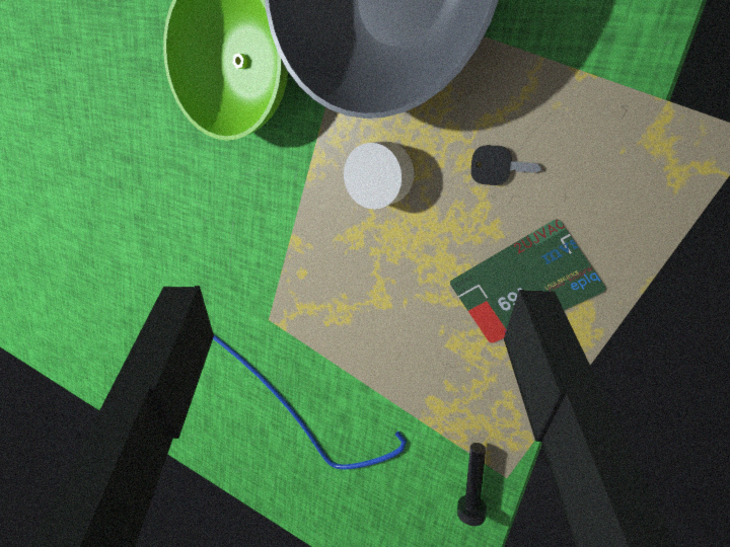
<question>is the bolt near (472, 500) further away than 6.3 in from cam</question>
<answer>yes</answer>
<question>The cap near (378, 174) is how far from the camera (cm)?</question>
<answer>30.5</answer>
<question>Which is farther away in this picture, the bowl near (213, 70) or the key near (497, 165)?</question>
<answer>bowl</answer>
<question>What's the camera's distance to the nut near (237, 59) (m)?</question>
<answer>0.350</answer>
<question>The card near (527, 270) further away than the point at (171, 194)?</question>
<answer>no</answer>
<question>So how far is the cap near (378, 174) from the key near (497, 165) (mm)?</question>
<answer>77</answer>
